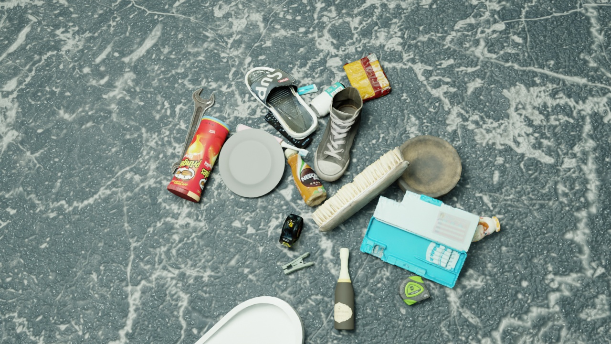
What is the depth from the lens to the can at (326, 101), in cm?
118.0
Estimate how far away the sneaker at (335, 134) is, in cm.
110.2
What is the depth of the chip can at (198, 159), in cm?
114.5
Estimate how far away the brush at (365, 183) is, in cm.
103.8
